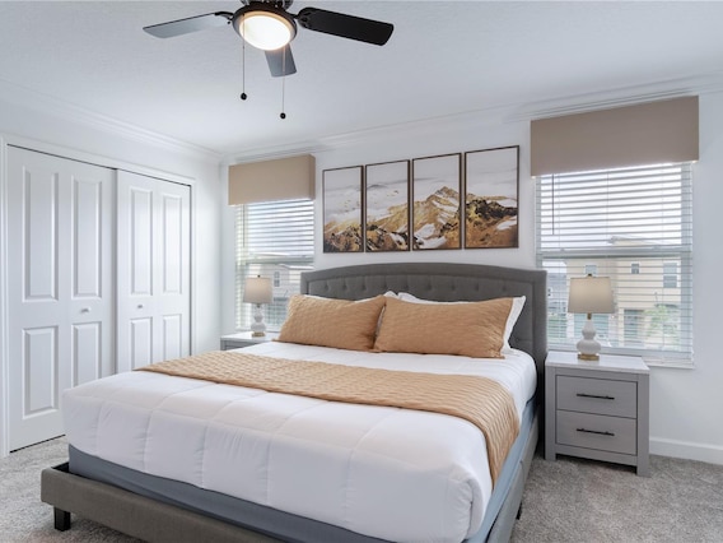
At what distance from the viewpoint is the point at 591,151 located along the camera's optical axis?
305 cm

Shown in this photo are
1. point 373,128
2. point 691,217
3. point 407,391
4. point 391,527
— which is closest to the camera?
point 391,527

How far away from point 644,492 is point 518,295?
1393mm

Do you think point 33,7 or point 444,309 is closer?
point 33,7

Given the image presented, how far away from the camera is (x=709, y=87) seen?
9.09 feet

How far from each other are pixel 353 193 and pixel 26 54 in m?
2.43

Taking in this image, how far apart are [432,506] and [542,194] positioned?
2.71 metres

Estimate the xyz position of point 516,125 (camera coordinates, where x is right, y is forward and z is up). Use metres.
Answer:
(1.21, 3.35, 1.14)

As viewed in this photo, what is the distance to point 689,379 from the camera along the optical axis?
2847 millimetres

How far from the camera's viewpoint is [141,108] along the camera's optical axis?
337 cm

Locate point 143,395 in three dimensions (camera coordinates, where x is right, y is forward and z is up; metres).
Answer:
(-0.95, 1.89, -0.54)

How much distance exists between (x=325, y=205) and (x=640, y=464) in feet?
10.2

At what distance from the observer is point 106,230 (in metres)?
3.64

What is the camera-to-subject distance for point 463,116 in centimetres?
344

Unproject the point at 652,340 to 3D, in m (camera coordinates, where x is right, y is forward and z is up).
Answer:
(2.02, 2.97, -0.48)

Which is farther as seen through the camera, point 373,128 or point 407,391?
point 373,128

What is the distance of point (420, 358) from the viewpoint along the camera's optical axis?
2699 mm

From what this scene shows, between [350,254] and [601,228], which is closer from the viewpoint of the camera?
[601,228]

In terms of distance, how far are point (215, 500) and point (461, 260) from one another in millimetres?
2550

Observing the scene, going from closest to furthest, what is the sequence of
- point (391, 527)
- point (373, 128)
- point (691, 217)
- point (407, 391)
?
1. point (391, 527)
2. point (407, 391)
3. point (691, 217)
4. point (373, 128)

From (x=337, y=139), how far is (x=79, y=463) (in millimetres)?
3095

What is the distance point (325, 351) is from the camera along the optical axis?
9.88 feet

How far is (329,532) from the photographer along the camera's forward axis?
1.39 meters
